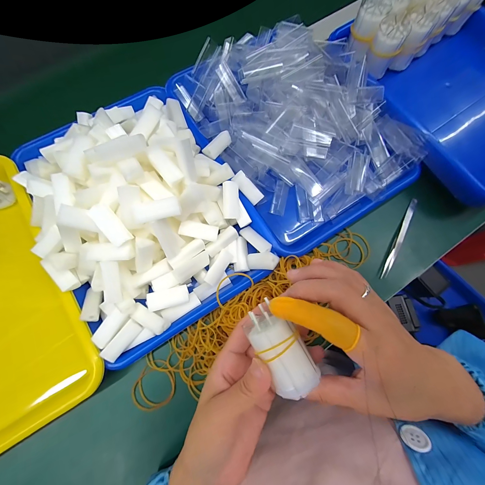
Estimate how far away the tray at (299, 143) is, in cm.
32.2
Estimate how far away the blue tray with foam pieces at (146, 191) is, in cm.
26.8
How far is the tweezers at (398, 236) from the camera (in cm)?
32.6
